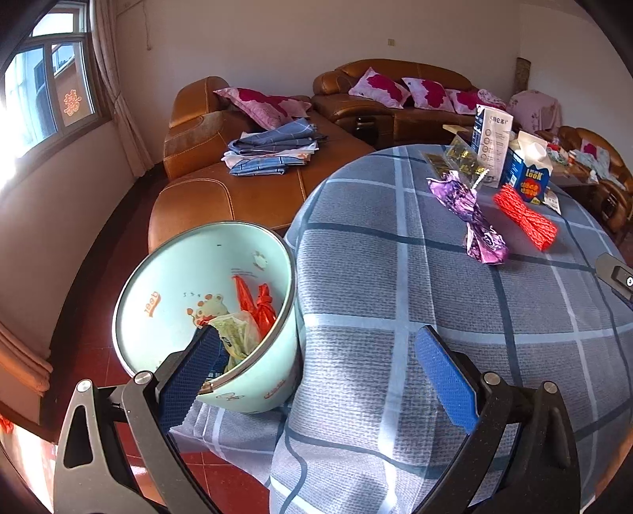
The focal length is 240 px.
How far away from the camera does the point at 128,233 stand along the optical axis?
4.780ft

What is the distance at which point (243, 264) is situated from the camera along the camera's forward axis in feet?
1.12

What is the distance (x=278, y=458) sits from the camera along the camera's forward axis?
0.679 feet

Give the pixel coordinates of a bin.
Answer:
(252, 380)

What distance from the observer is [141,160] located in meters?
1.87

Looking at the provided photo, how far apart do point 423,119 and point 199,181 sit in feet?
5.72

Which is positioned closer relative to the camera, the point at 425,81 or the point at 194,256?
the point at 194,256

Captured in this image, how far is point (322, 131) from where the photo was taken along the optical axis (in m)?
1.21

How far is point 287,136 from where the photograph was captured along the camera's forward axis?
0.93 m

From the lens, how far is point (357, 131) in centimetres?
164.0

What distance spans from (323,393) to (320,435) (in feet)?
0.13

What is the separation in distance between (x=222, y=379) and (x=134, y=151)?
8.583ft

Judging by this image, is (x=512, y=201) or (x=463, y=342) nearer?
(x=463, y=342)

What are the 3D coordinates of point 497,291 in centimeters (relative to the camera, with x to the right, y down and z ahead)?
(17.1, 3.1, 18.4)

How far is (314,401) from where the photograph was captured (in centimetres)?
15.6

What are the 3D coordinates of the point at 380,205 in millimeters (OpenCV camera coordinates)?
(75, -64, 279)

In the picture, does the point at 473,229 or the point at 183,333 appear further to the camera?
the point at 183,333

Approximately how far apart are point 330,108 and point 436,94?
1163mm
